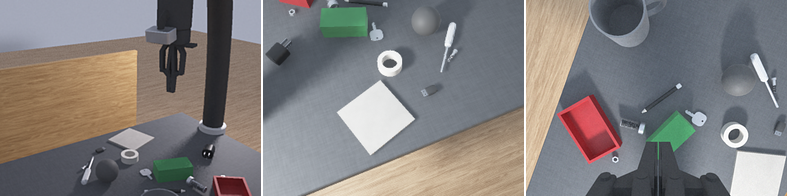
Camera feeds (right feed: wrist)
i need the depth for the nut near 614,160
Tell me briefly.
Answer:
The z-distance from the camera to the nut near 614,160 is 40.2 cm.
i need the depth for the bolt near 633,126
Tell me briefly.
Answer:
The z-distance from the camera to the bolt near 633,126 is 37.5 cm.
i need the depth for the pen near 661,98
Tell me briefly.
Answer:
The z-distance from the camera to the pen near 661,98 is 37.5 cm.
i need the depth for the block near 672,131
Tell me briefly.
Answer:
The z-distance from the camera to the block near 672,131 is 35.6 cm.
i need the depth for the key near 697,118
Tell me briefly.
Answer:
The z-distance from the camera to the key near 697,118 is 38.5 cm.
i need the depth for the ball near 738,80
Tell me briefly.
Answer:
The z-distance from the camera to the ball near 738,80 is 31.8 cm.
